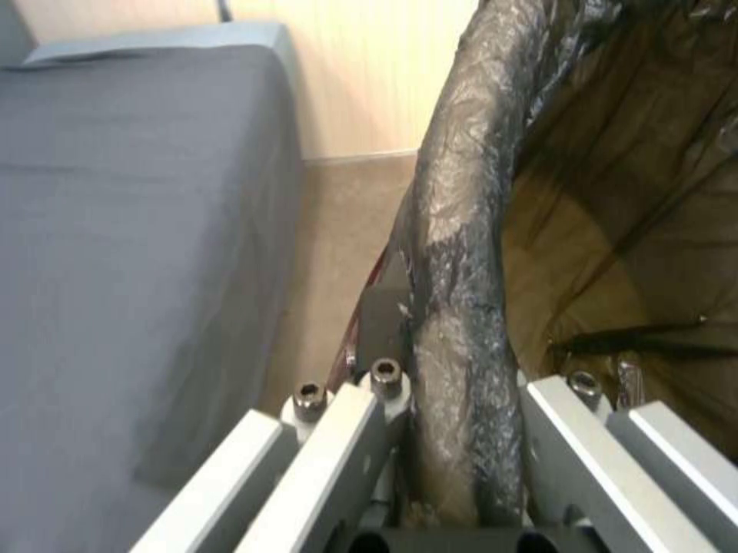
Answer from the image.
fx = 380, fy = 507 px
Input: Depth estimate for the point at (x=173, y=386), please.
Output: 13.0 in
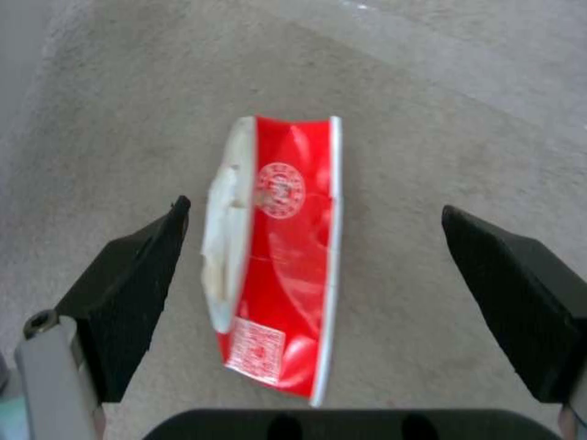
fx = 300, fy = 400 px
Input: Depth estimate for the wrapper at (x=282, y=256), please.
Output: 8.5 in
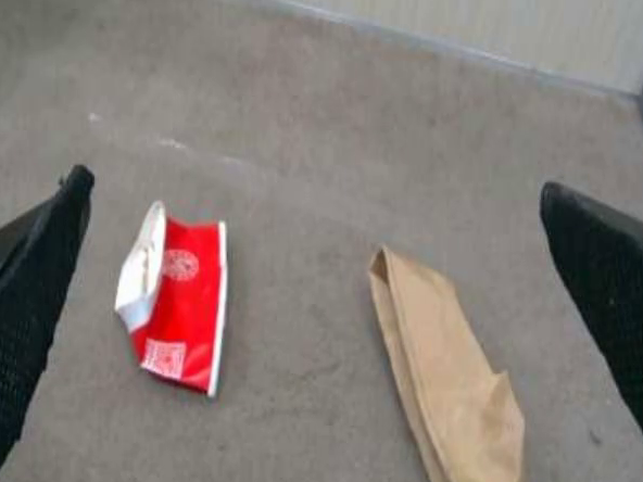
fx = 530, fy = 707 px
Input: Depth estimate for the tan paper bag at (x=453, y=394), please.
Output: 17.9 in
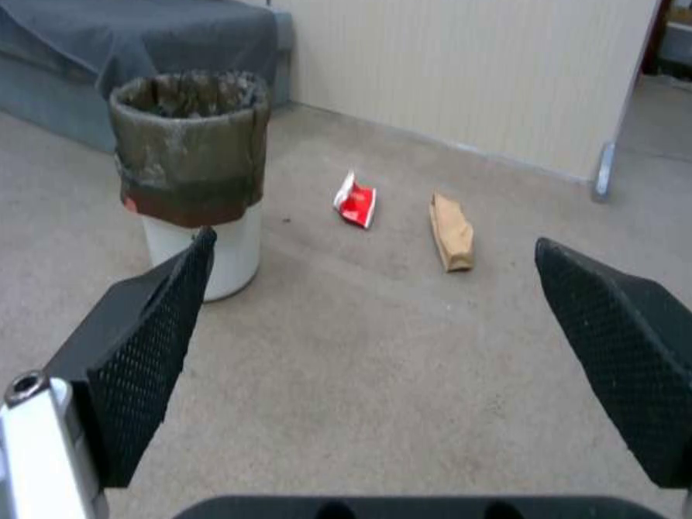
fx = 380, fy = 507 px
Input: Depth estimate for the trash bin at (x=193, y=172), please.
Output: 22.4 in
